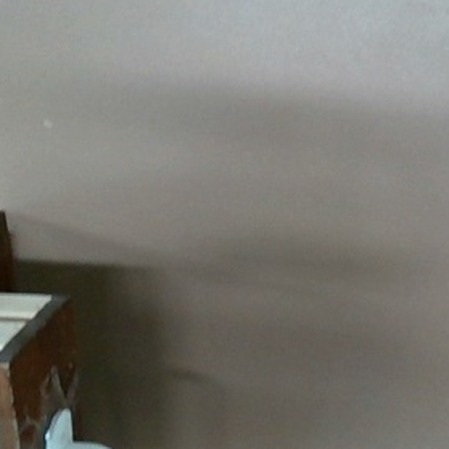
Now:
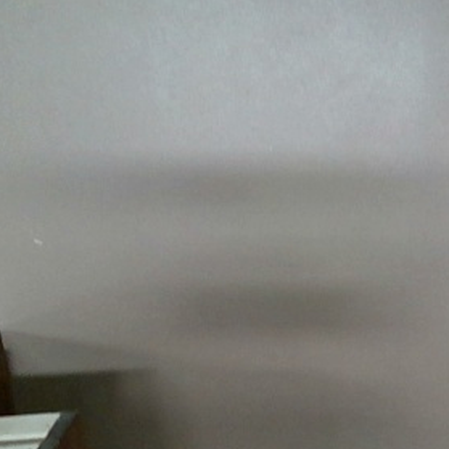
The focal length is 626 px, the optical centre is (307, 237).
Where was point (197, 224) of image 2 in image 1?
[212, 123]
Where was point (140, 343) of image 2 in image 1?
[144, 240]
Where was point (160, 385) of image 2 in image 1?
[160, 285]
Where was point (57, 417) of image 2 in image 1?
[48, 300]
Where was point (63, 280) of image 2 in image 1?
[71, 167]
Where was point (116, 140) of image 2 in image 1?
[136, 23]
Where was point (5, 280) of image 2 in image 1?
[12, 160]
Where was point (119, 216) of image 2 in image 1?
[133, 105]
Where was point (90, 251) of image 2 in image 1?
[101, 140]
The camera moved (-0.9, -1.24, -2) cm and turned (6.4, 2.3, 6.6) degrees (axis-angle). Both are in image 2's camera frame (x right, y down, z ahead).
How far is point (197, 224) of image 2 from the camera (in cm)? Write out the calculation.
Same point in image 1: (212, 123)
Lens distortion: small
Corrected for the turn = (212, 123) rotated by (-6.4, -2.3, -6.6) degrees = (179, 206)
Shift in x = 179 - 197 = -18 px
Pixels from centre = 179 - 307 = -128 px
Depth = (focal length * move right - pixels from centre * move ahead) / shift = (626 * (-0.9) - (-128) * (-2)) / (-18) = (-563.4 - 256) / (-18) = -819.4 / (-18) = 45.5 cm
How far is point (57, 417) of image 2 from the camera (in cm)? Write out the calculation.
Same point in image 1: (48, 300)
Lens distortion: small
Corrected for the turn = (48, 300) rotated by (-6.4, -2.3, -6.6) degrees = (26, 406)
Shift in x = 26 - 57 = -31 px
Pixels from centre = 26 - 307 = -281 px
Depth = (focal length * move right - pixels from centre * move ahead) / shift = (626 * (-0.9) - (-281) * (-2)) / (-31) = (-563.4 - 562) / (-31) = -1125.4 / (-31) = 36.3 cm
